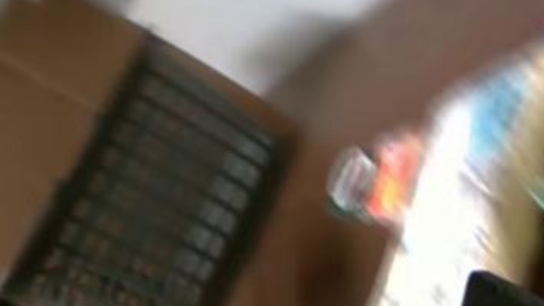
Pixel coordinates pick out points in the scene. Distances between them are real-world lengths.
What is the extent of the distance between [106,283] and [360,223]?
0.321 m

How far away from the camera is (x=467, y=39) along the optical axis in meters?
0.498

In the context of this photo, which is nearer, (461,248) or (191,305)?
(461,248)

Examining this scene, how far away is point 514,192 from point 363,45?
0.458 meters

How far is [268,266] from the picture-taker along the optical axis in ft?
2.046

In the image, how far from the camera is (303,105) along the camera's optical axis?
818 mm

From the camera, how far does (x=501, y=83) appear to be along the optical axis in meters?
0.337

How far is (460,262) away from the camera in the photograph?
0.291 meters

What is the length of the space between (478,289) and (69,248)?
566 mm

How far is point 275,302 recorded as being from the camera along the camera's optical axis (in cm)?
56.1

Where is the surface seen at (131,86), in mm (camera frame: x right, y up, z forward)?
(-180, 85, 619)

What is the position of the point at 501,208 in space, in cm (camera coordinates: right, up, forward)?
(12.3, -3.0, 29.3)

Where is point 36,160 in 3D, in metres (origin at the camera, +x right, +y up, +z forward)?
(-0.462, -0.015, 0.921)

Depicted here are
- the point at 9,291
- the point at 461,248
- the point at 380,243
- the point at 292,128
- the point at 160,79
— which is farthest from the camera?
the point at 292,128

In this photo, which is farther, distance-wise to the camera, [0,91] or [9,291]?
[0,91]

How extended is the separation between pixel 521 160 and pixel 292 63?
2.340ft

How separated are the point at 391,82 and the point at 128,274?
15.43 inches

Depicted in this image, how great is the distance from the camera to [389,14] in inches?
27.63

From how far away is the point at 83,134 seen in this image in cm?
97.3

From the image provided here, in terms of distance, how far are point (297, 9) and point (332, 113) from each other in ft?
0.803

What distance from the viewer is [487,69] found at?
1.470ft

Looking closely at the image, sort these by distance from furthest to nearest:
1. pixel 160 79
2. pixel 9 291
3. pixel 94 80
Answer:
pixel 94 80
pixel 160 79
pixel 9 291

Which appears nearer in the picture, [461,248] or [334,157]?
[461,248]
